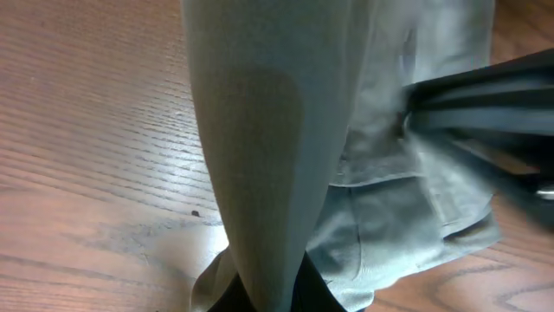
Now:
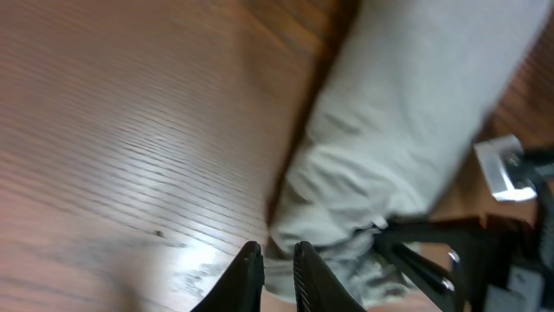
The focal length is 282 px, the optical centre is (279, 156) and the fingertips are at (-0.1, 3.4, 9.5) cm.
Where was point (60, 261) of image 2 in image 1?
[107, 249]
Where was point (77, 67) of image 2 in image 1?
[83, 48]
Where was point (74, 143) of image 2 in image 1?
[96, 130]
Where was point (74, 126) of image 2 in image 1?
[92, 112]
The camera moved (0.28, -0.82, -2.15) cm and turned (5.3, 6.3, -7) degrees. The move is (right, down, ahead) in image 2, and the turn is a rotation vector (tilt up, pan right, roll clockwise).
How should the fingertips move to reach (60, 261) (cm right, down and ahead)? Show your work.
Same point in image 1: (107, 249)
Lens distortion: small
Without the rotation = (107, 249) rotated by (-5.3, -6.3, 7) degrees = (41, 261)
Parallax in x = 41 - 60 = -19 px
Pixels from centre = 41 - 279 = -238 px
Depth = (focal length × move right - pixels from centre × move ahead) / parallax = (282 × 0.28 - (-238) × (-2.15)) / (-19) = (78.96 - 511.7) / (-19) = -432.74 / (-19) = 22.8 cm
Right of the camera ≈ -18.0 cm
Down from the camera ≈ 8.6 cm
From the fingertips = (right, down, depth) - fingertips = (-18.0, 8.6, 22.8) - (-0.1, 3.4, 9.5) = (-17.9, 5.2, 13.3) cm
Between the fingers? no
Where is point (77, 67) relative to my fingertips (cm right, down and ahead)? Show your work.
Same point in image 1: (83, 48)
Lens distortion: small
Without the rotation = (83, 48) rotated by (-5.3, -6.3, 7) degrees = (56, 43)
Parallax in y = 43 - 67 = -24 px
Pixels from centre = 43 - 156 = -113 px
Depth = (focal length × move down - pixels from centre × move ahead) / parallax = (282 × (-0.82) - (-113) × (-2.15)) / (-24) = (-231.24 - 242.95) / (-24) = -474.19 / (-24) = 19.8 cm
Right of the camera ≈ -14.4 cm
Down from the camera ≈ -6.4 cm
From the fingertips = (right, down, depth) - fingertips = (-14.4, -6.4, 19.8) - (-0.1, 3.4, 9.5) = (-14.3, -9.8, 10.3) cm
Between the fingers? no
